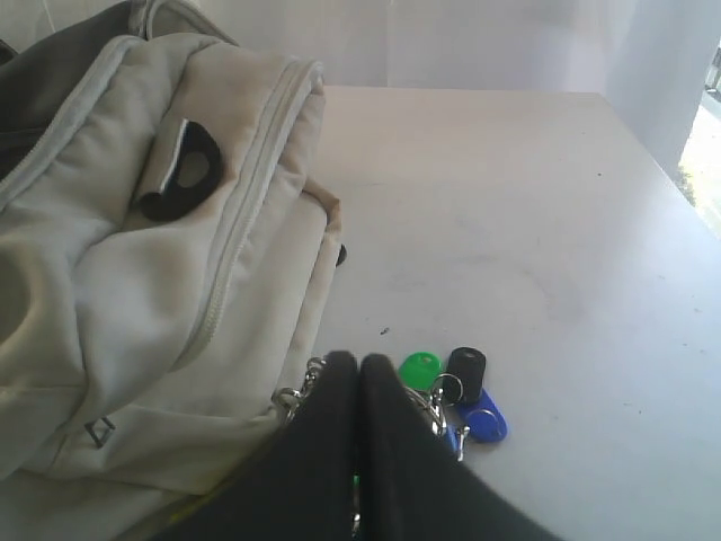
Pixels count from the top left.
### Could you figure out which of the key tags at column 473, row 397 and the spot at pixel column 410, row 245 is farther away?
The spot at pixel column 410, row 245

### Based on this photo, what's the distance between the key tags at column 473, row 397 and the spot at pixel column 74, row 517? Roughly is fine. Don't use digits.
Nineteen centimetres

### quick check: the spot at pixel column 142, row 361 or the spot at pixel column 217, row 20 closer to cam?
The spot at pixel column 142, row 361

